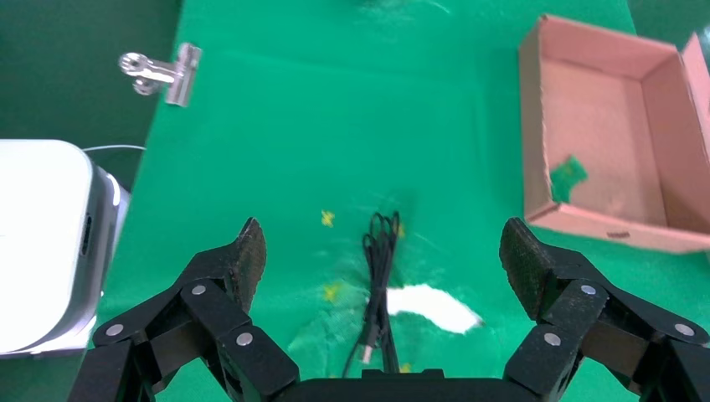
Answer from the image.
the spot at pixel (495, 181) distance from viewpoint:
15.0 in
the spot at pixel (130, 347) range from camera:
3.2 in
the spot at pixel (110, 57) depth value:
47.0 in
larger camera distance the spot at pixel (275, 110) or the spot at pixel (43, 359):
the spot at pixel (43, 359)
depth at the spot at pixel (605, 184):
16.0 in
